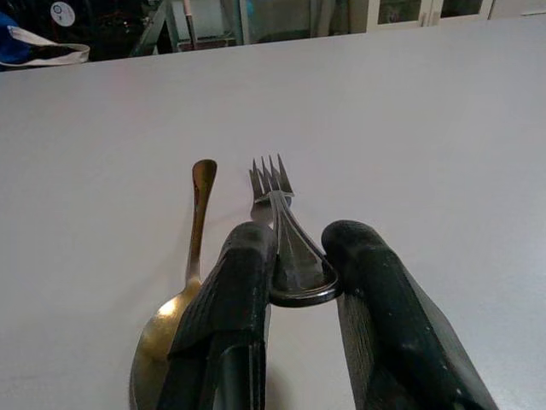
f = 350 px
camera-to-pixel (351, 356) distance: 81 millimetres
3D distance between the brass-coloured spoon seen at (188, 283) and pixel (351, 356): 103 millimetres
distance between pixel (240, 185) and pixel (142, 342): 115 millimetres
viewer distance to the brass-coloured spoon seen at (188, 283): 165 millimetres
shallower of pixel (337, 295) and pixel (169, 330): pixel (337, 295)
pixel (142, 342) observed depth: 140 millimetres
